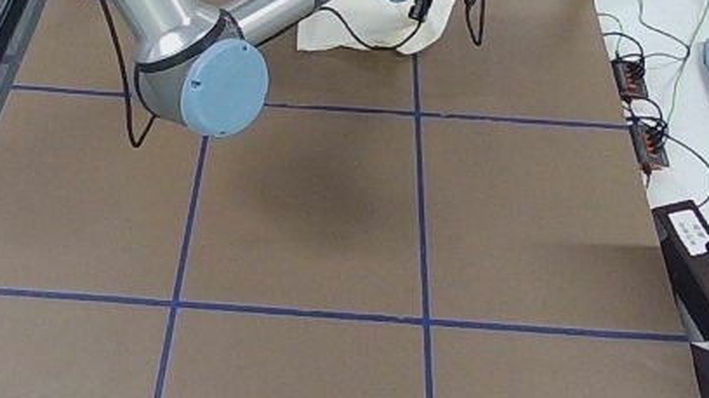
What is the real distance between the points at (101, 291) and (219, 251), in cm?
19.7
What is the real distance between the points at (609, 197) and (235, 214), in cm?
65.6
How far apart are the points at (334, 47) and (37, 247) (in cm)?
67.5
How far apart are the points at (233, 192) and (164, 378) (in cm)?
32.6
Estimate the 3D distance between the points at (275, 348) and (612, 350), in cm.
51.4
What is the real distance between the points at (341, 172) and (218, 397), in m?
0.428
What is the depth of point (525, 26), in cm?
136.8
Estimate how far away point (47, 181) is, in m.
1.148
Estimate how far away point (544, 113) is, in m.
1.234
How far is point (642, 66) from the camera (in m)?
1.368
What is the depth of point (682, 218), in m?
1.146
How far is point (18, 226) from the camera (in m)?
1.094
